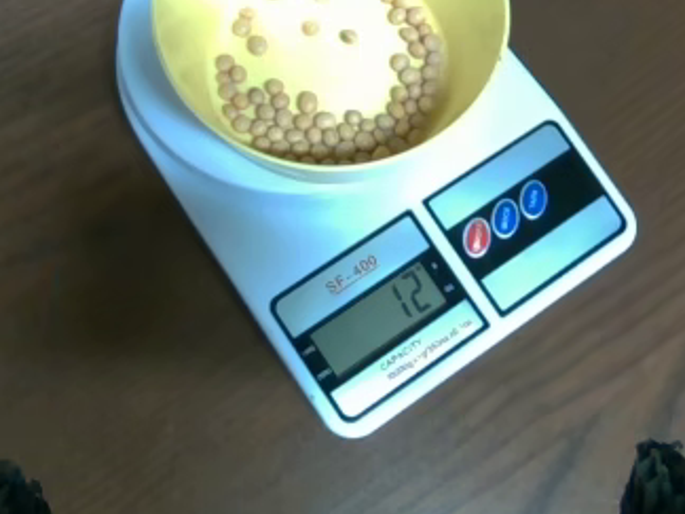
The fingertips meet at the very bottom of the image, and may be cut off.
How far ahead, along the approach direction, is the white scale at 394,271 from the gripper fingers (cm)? 16.7 centimetres.
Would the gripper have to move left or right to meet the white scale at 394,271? Right.
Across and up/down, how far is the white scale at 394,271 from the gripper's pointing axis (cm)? Right 2.3 centimetres, then down 5.2 centimetres.
